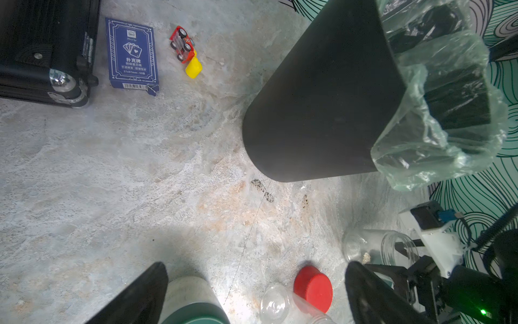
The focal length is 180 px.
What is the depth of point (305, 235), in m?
0.36
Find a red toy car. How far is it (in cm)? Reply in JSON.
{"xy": [182, 44], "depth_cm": 29.3}
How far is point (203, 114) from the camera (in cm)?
31.1
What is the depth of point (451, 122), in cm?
20.4
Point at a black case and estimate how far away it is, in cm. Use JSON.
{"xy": [47, 29], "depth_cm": 19.0}
